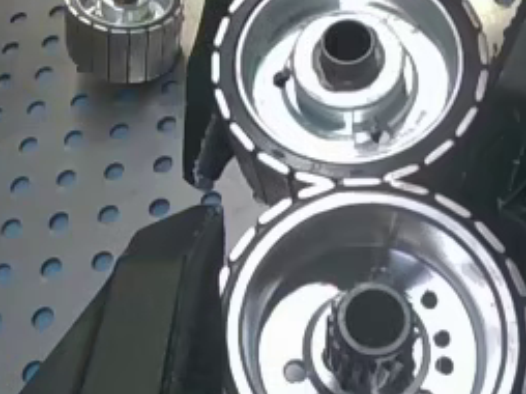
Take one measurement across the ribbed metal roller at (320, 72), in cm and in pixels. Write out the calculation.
Real size: about 4.0 cm
Edge pixels: (214, 81), (487, 59)
Size in the image = sqrt((487 - 214)^2 + (81 - 59)^2) = 274 px
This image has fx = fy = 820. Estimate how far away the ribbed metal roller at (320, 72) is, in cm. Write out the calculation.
Distance = focal length * real size / size in the image = 820 * 4.0 / 274 = 12.0 cm
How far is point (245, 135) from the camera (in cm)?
11.8
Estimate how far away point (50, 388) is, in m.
0.074
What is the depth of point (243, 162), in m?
0.125
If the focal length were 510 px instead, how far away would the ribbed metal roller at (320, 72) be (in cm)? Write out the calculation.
Distance = focal length * real size / size in the image = 510 * 4.0 / 274 = 7.4 cm
